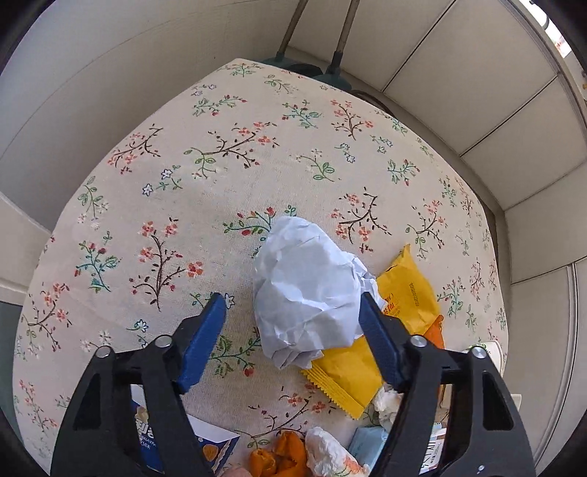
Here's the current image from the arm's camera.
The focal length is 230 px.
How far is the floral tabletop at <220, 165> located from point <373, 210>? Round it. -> About 13 cm, straight-line.
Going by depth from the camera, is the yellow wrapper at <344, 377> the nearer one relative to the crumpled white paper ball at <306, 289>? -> Nope
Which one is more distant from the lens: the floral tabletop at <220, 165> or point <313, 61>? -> Point <313, 61> sits farther back.
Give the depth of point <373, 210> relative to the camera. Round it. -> I'd estimate 18 cm.
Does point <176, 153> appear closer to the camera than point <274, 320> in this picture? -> Nope
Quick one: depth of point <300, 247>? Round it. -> Depth: 10 cm.
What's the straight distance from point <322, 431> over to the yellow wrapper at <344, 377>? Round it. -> About 5 cm, straight-line.
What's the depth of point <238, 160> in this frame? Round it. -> Somewhere near 17 cm.
